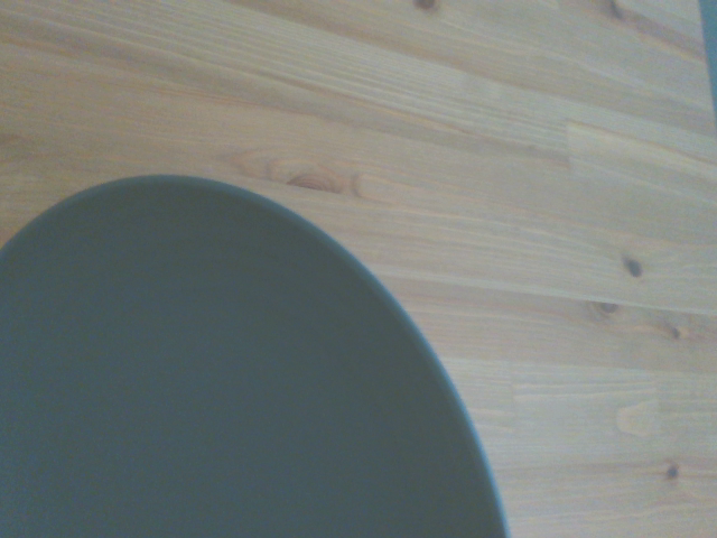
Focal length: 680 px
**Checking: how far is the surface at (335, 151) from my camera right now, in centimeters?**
Depth: 40.6 centimeters.

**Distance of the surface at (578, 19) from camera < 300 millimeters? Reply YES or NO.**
NO

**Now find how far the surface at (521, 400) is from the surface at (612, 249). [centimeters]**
Best guess: 14.8 centimeters.

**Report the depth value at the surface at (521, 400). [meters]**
The camera is 0.428 meters from the surface at (521, 400).

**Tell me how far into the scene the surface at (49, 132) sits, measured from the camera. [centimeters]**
About 33.0 centimeters.

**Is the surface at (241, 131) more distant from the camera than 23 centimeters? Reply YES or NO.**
YES

